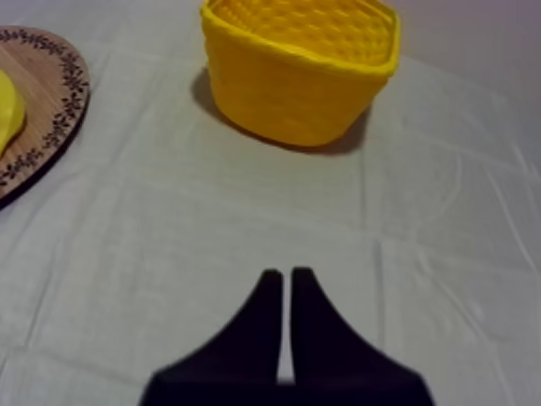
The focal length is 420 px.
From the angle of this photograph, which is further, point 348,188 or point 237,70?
point 348,188

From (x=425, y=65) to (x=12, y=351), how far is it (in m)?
0.641

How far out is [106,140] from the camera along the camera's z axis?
1.141ft

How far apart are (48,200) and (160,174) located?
96 mm

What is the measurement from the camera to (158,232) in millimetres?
302

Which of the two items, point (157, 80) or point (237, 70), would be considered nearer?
point (237, 70)

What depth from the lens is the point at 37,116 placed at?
0.334 m

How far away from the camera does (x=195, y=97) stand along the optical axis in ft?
1.360

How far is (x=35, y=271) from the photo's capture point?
25.5 centimetres

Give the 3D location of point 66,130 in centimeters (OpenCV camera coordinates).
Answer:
(-17.7, -6.2, 32.8)

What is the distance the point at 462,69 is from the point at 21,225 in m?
0.636

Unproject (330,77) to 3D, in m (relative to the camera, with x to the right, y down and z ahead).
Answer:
(0.047, -0.099, 0.318)

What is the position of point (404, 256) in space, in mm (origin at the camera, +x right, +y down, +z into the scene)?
(113, 46, 342)

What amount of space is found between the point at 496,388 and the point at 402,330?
9.6cm

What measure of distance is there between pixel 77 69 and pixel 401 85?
0.406 m

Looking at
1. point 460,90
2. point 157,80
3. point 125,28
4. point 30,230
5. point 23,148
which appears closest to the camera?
point 30,230

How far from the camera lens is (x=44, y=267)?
25.9cm

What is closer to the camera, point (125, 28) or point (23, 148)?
point (23, 148)

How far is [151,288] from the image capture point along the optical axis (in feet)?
0.891

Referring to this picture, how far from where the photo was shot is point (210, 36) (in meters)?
0.332

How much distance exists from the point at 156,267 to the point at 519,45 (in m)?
0.619

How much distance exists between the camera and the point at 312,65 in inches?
12.17

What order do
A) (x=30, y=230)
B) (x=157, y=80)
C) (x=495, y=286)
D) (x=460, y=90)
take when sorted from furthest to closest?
(x=460, y=90), (x=157, y=80), (x=495, y=286), (x=30, y=230)
